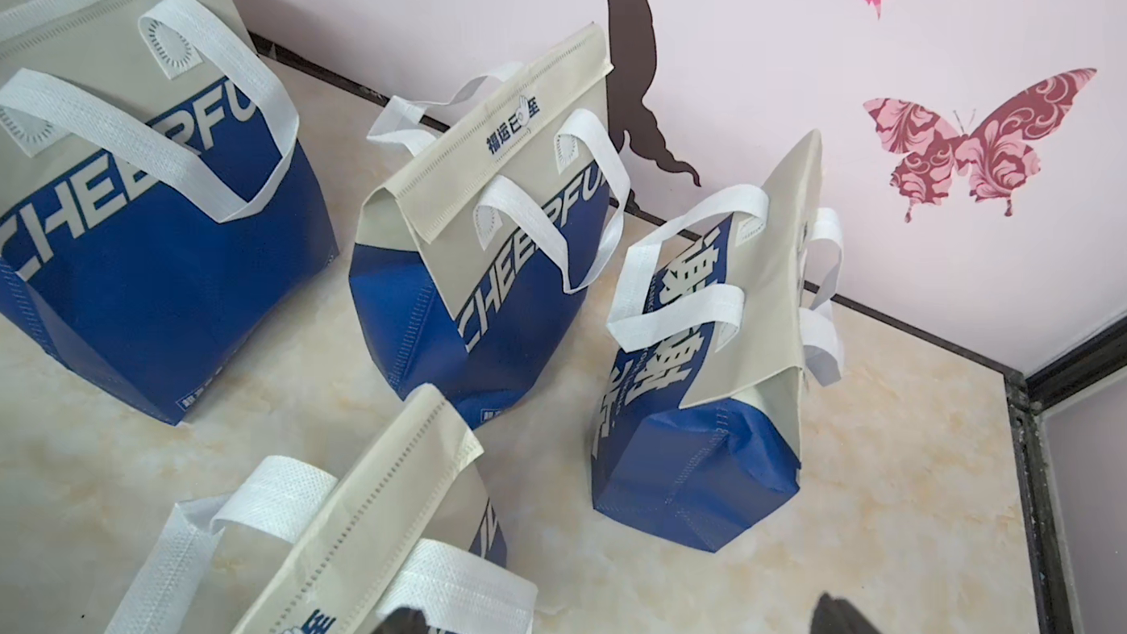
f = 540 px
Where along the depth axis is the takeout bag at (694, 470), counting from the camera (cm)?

36.7 cm

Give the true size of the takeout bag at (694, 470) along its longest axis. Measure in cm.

27.2 cm

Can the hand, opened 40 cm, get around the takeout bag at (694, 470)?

yep

